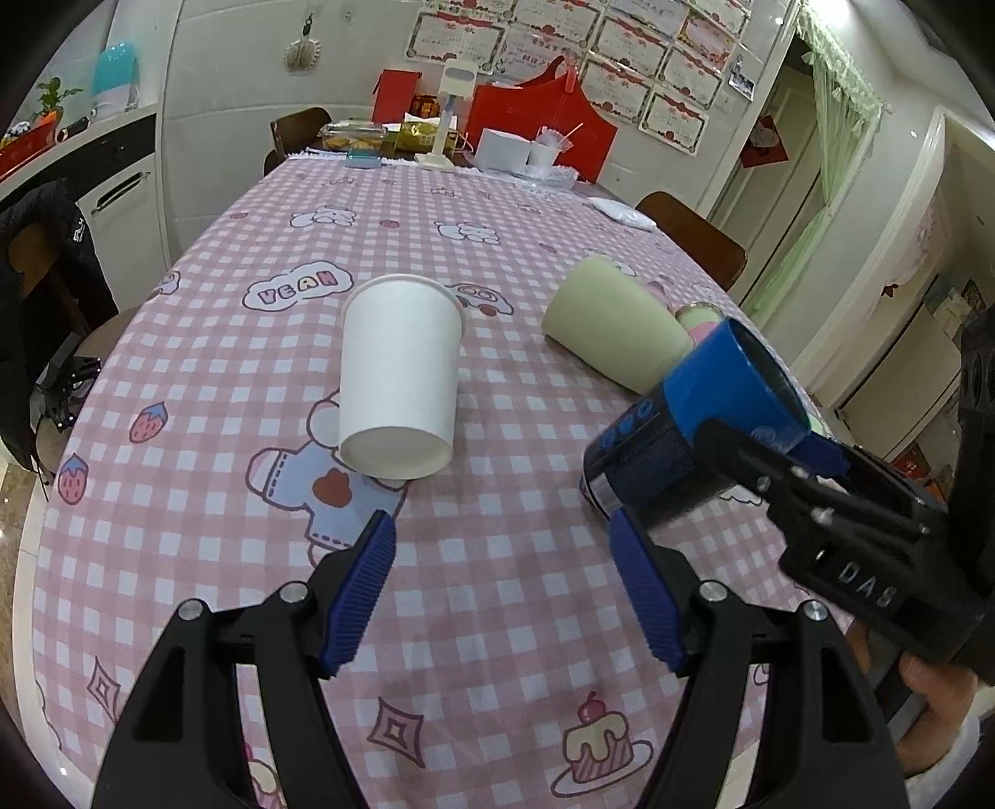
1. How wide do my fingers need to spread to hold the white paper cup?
0.056 m
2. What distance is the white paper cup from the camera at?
0.160 m
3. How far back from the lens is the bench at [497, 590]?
0.165 m
